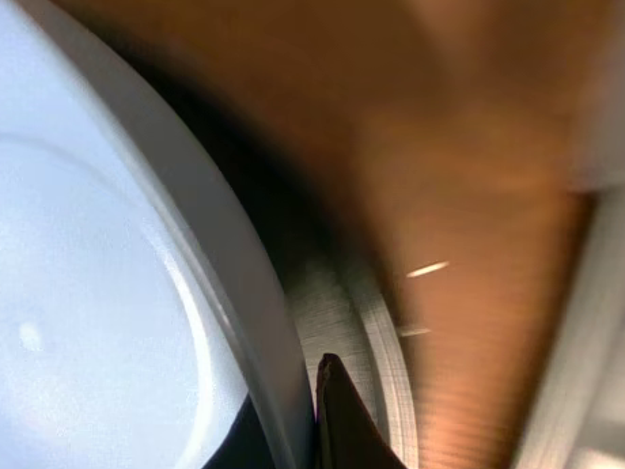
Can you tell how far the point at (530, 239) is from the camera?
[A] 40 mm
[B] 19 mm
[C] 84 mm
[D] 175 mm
[D]

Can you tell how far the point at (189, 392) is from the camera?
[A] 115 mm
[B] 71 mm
[A]

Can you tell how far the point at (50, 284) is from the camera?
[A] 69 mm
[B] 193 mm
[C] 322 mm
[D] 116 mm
[D]

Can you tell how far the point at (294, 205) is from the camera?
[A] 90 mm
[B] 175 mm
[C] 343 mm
[B]

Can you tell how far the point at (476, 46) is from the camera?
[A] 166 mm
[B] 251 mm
[A]

